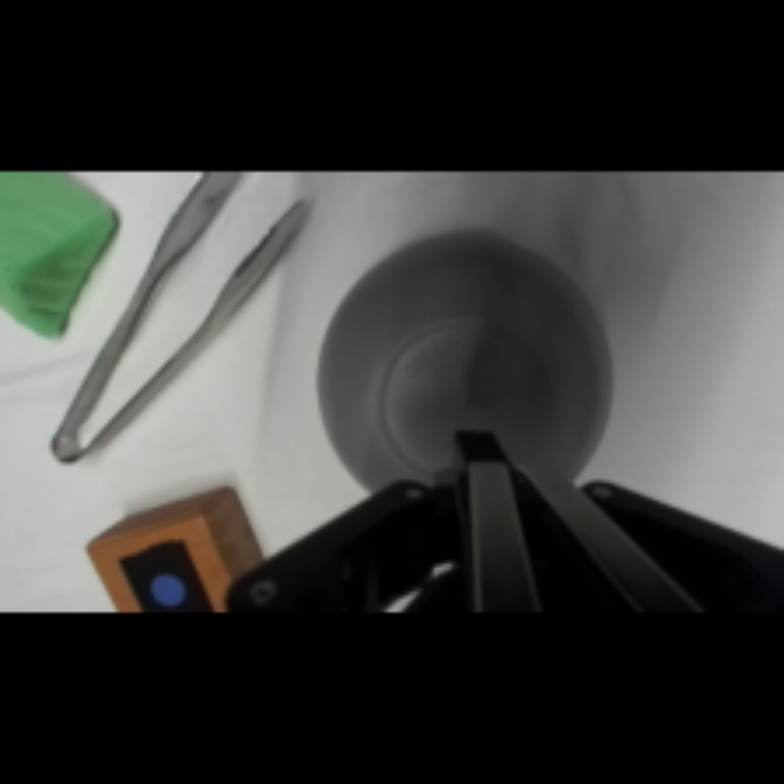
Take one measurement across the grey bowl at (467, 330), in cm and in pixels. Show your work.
Actual size ≈ 14.3 cm
Opposite edges: (321, 365), (608, 350)
Size in pixels = sqrt((608 - 321)^2 + (365 - 350)^2) = 287 px
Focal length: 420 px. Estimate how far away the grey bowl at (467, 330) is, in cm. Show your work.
Distance = focal length * actual size / size in pixels = 420 * 14.3 / 287 = 20.9 cm
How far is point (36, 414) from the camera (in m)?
0.293
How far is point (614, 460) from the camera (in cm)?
25.7
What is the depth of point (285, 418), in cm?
27.5
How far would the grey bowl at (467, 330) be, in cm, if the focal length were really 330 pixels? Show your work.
Distance = focal length * actual size / size in pixels = 330 * 14.3 / 287 = 16.4 cm
